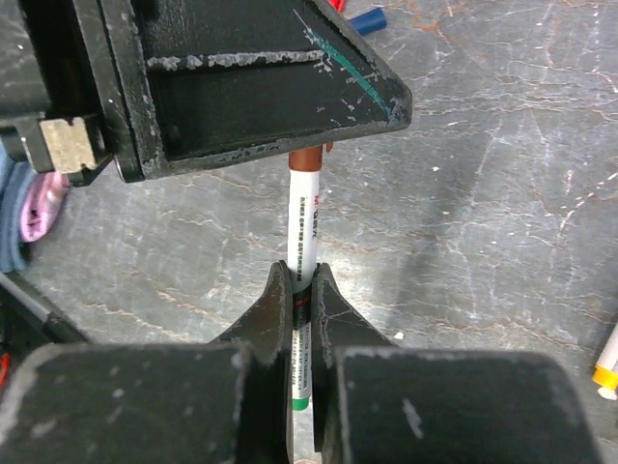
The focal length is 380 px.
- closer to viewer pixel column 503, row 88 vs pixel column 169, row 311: pixel column 503, row 88
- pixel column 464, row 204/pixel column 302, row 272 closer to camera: pixel column 302, row 272
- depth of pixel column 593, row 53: 19.2cm
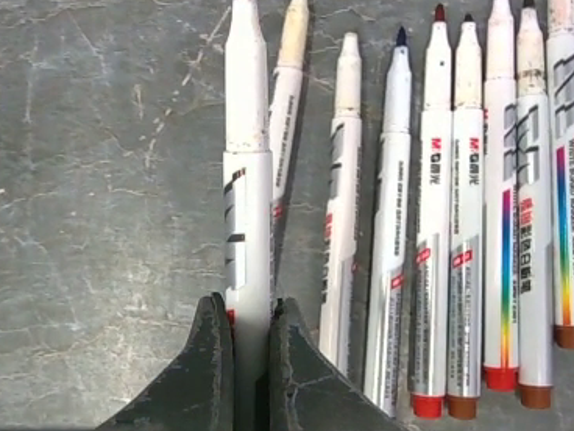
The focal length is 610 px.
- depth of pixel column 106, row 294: 21.3cm
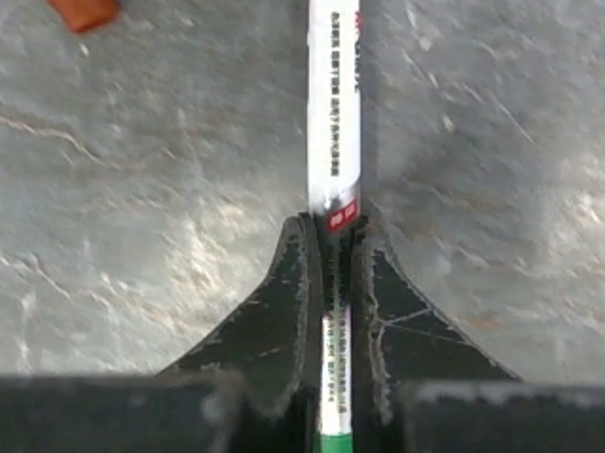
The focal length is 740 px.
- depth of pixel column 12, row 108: 16.5cm
